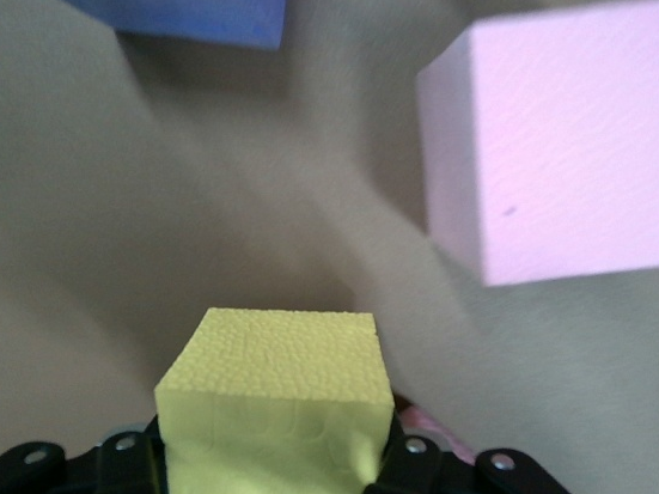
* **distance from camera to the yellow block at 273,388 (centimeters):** 12
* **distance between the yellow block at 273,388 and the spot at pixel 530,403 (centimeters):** 12
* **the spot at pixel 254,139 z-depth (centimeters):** 17
